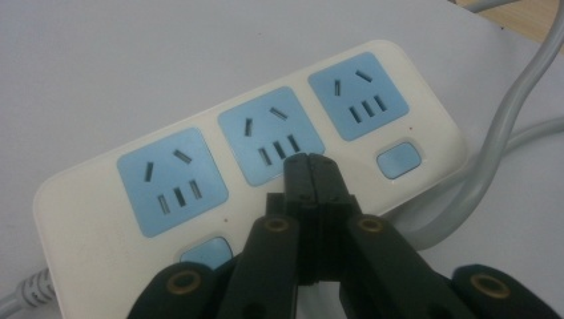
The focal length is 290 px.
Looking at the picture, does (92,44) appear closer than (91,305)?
No

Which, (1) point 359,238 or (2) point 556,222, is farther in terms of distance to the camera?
(2) point 556,222

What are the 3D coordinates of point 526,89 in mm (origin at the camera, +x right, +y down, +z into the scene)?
(97, -28, 114)

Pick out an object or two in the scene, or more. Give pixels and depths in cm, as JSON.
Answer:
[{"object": "white power strip", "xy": [253, 160], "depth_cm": 11.3}, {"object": "small blue switches", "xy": [399, 160], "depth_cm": 11.6}]

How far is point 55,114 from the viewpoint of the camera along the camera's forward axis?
0.147m

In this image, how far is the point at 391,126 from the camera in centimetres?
12.0

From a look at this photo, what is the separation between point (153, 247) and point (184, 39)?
4.62 inches

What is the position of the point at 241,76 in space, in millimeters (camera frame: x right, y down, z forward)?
(-22, -45, 158)

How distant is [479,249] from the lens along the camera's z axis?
0.137 metres

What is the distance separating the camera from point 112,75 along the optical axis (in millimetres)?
155

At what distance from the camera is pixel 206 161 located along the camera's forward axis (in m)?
0.112

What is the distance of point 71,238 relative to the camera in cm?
10.2

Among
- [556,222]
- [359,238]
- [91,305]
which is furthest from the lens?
[556,222]

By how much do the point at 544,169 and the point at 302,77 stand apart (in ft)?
0.448

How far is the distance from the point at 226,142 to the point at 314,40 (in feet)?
0.299

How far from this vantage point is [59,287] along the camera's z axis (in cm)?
9.8

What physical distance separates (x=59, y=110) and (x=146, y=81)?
4.6 cm

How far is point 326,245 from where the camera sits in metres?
0.076
